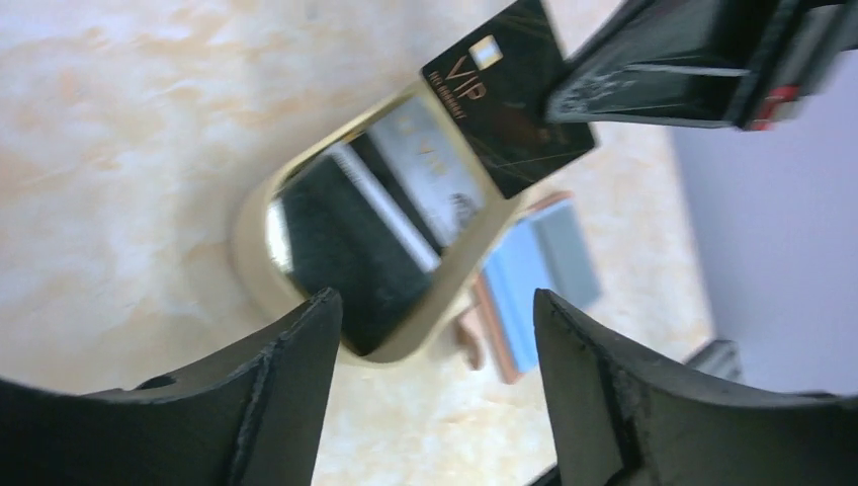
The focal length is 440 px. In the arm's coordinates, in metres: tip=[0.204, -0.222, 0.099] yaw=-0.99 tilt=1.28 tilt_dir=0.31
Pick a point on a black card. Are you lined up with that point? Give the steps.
Black card: at (511, 101)
Spot straight below the gripper: (312, 323)
Error right in the image ≈ 0.040 m
Error up in the image ≈ 0.095 m
Image right, in the arm's axes = (cos(yaw), sin(yaw)) = (cos(-0.99), sin(-0.99)) = (0.549, -0.836)
Image up, in the arm's axes = (-sin(yaw), cos(yaw)) = (0.836, 0.549)
Move = error right * image right + error up * image up = 0.040 * (0.549, -0.836) + 0.095 * (0.836, 0.549) = (0.101, 0.019) m
Goal = tip + move = (0.204, -0.222) + (0.101, 0.019) = (0.305, -0.203) m
Length of the move = sqrt(0.101^2 + 0.019^2) = 0.103 m
Lined up (within 0.02 m)? 0.103 >= 0.02, so no
